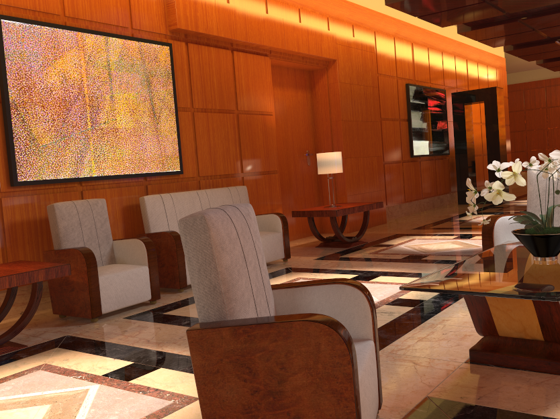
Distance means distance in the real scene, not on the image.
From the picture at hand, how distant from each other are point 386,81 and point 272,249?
17.9 ft

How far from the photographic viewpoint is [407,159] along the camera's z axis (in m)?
11.6

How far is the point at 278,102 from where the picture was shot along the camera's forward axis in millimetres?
8889

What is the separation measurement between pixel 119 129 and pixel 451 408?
14.7ft

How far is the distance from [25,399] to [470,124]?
11.9m

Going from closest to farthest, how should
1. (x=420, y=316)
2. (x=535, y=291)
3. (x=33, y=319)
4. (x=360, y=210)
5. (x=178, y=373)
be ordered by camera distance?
(x=535, y=291), (x=178, y=373), (x=420, y=316), (x=33, y=319), (x=360, y=210)

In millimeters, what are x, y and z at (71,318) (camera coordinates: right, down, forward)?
(-1733, 904, 4970)

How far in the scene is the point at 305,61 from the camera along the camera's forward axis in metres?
8.85

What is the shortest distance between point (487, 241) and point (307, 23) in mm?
5370

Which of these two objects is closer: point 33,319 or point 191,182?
point 33,319

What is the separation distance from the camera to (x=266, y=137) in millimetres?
8008

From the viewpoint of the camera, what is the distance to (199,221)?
2107 millimetres

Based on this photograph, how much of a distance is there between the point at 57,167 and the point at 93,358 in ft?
7.48

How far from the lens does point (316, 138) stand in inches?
379

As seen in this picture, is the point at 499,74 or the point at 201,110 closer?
the point at 201,110

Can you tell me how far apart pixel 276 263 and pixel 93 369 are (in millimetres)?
3601

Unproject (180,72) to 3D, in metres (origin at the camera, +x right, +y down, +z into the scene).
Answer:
(-1.13, -1.56, 6.77)

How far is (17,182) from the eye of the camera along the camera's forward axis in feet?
16.7

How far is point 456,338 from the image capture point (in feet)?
11.7

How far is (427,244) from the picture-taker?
7563 mm

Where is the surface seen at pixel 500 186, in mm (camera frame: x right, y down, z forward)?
(1198, -124, 3220)

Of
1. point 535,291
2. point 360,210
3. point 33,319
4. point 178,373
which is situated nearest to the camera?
point 535,291
